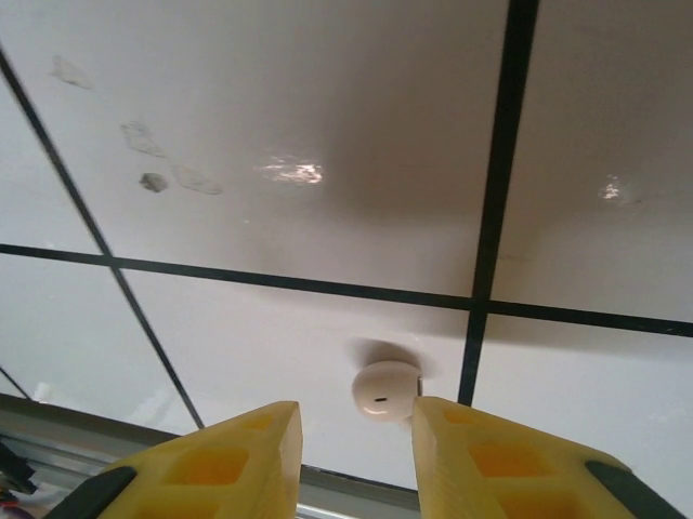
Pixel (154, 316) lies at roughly 132mm from the camera.
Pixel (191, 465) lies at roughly 68mm from the camera.
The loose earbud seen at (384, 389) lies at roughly 107mm from the camera.
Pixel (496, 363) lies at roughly 105mm from the camera.
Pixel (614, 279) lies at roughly 82mm from the camera.
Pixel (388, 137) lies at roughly 76mm from the camera.
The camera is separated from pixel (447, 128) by 72mm.
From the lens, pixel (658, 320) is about 85mm away.
